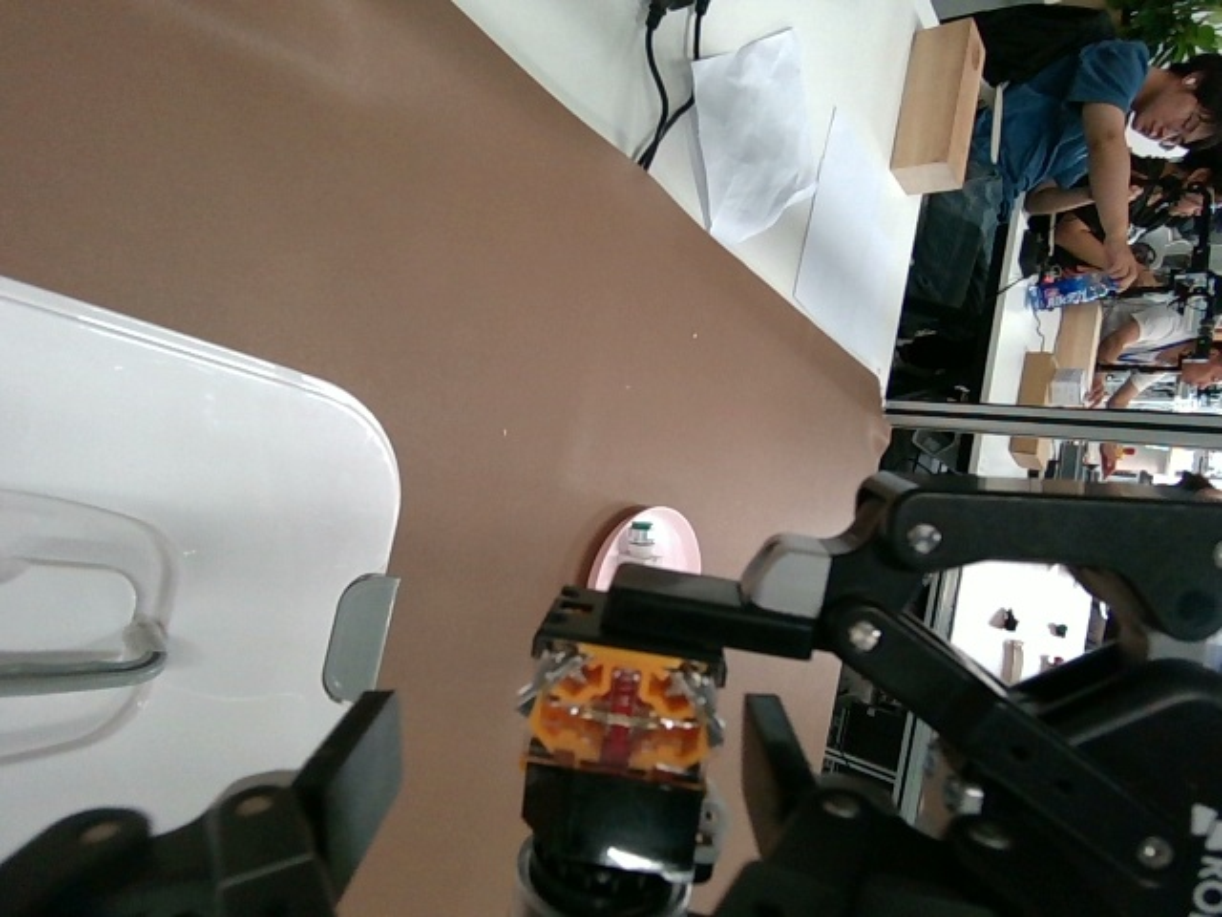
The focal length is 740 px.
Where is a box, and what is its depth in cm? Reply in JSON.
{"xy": [948, 52], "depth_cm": 121.9}
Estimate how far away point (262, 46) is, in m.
0.445
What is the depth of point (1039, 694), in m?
0.146
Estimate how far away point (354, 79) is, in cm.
49.2
